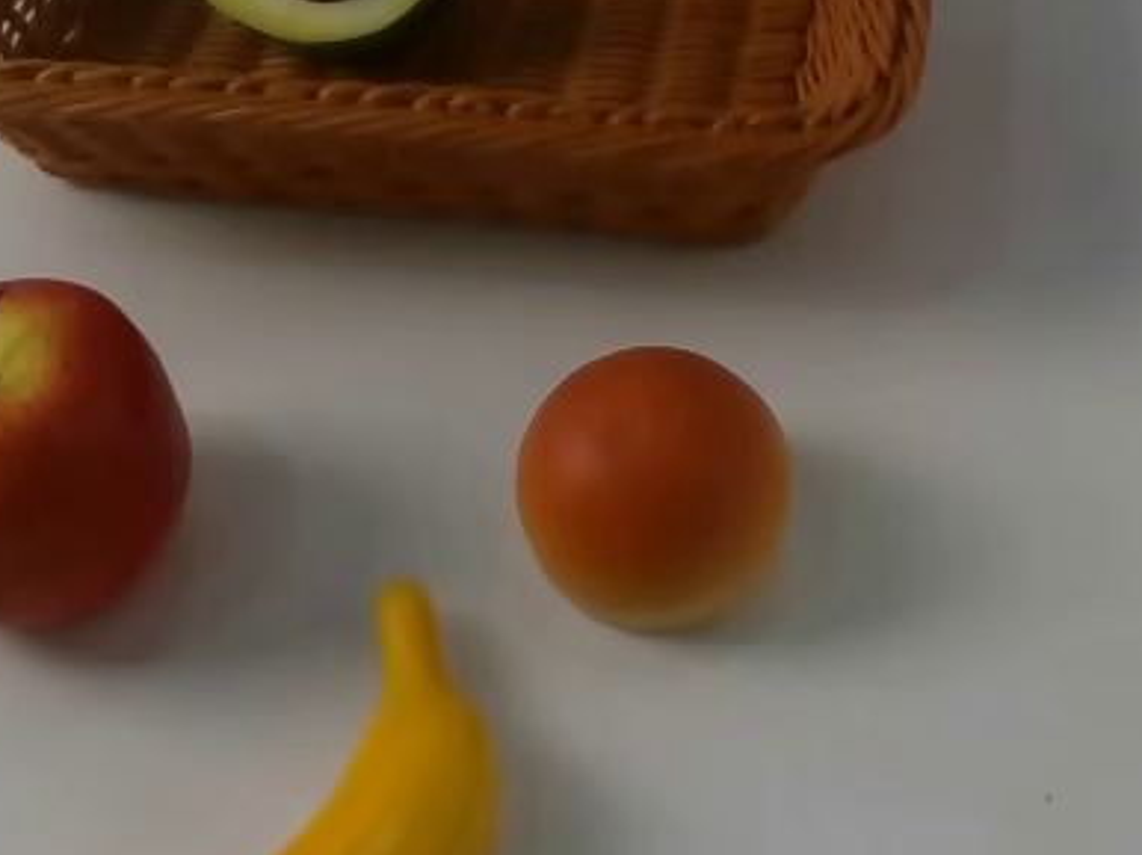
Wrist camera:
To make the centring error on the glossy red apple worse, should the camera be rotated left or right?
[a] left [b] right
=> [b]
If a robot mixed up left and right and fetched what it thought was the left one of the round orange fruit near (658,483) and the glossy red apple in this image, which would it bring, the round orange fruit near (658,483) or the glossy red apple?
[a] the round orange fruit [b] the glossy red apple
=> [a]
